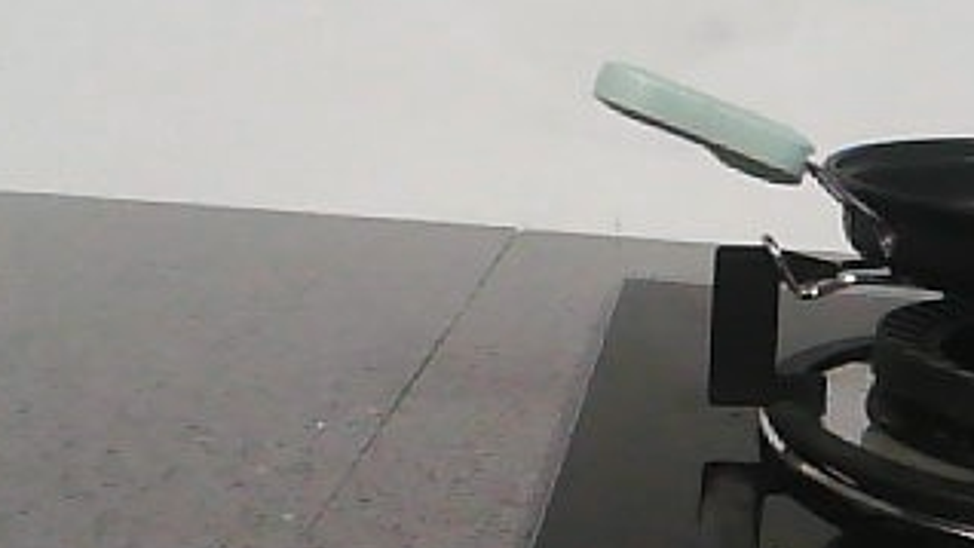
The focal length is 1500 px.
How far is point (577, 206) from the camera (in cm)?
75.4
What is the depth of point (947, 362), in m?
0.443
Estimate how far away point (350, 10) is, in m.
0.726
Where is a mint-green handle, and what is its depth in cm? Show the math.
Pixel: (702, 120)
Opposite edges: (594, 81), (810, 167)
Apparent span = sqrt((810 - 594)^2 + (167 - 81)^2) = 232 px
Actual span ≈ 6.0 cm
Distance = focal length * actual span / apparent span = 1500 * 6.0 / 232 = 38.8 cm
